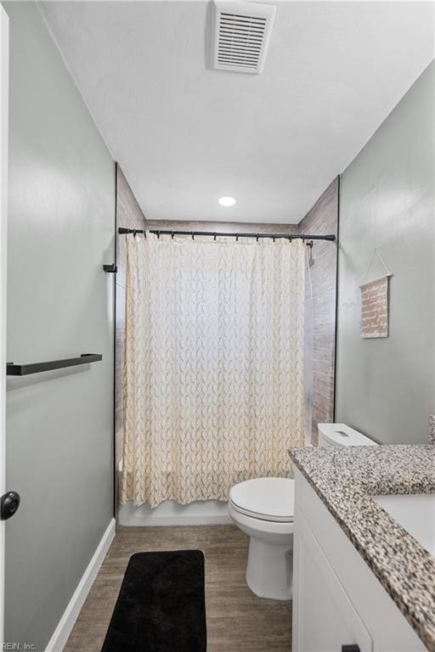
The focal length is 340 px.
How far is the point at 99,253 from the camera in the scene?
189cm

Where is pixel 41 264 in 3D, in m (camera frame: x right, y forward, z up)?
(-0.62, 1.21, 0.22)

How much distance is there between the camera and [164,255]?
229 cm

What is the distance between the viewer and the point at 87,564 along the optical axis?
1.72m

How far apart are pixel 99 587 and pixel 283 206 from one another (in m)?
2.81

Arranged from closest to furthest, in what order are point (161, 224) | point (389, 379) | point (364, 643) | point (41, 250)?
point (364, 643) < point (41, 250) < point (389, 379) < point (161, 224)

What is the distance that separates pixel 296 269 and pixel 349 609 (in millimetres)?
1915

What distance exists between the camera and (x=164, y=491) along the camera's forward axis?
232 centimetres

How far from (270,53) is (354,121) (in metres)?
0.63

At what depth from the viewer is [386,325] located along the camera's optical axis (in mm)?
1642

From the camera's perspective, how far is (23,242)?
109cm

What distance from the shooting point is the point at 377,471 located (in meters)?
1.01

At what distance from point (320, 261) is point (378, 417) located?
1.33 meters

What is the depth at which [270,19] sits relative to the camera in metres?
1.16

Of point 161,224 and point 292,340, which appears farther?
point 161,224

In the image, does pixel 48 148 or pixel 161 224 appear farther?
pixel 161 224

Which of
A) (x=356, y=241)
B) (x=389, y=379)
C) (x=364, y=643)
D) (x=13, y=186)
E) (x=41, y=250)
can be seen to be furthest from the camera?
(x=356, y=241)

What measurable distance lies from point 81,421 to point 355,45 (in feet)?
6.27

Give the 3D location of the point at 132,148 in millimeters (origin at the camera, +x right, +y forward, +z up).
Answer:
(-491, 1999, 1028)

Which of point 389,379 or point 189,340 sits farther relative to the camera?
point 189,340

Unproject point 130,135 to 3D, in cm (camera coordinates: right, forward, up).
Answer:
(-47, 187, 103)

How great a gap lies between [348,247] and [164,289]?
1205 mm

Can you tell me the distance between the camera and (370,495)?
0.94m
